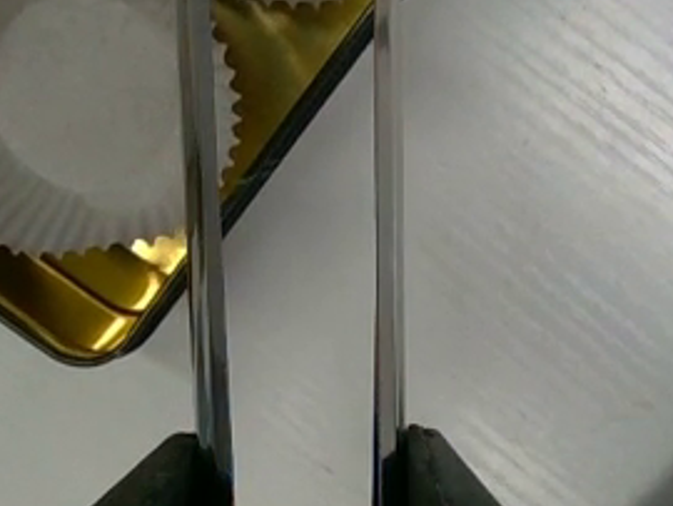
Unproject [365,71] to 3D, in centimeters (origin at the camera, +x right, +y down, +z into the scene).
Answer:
(0.7, -4.5, 25.2)

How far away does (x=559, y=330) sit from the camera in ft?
0.865

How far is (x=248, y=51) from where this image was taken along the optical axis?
22.8 cm

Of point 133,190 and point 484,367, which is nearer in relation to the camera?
point 133,190

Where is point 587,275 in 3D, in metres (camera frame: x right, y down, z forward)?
(0.066, 0.006, 0.261)

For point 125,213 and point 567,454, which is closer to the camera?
point 125,213

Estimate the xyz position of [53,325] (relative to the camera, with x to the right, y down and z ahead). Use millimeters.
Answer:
(-63, 16, 218)

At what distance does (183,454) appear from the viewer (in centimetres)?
12.8

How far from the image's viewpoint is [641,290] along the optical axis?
0.856 ft

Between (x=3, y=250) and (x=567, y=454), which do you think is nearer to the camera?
(x=3, y=250)

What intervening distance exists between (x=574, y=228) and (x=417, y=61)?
5.9 centimetres

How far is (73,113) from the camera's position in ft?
0.796

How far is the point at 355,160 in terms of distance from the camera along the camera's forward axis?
0.256m

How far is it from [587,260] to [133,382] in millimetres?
126

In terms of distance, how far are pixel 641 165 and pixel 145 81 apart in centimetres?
12.6

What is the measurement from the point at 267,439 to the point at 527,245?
0.088 meters

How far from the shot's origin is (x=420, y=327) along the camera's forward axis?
0.264 metres

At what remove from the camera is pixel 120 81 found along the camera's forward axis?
0.239 metres

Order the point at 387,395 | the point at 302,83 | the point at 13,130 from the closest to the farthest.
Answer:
the point at 302,83
the point at 13,130
the point at 387,395

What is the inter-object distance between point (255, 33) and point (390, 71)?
32mm

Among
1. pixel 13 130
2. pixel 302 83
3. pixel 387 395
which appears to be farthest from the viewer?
pixel 387 395

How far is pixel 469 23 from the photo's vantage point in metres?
0.249
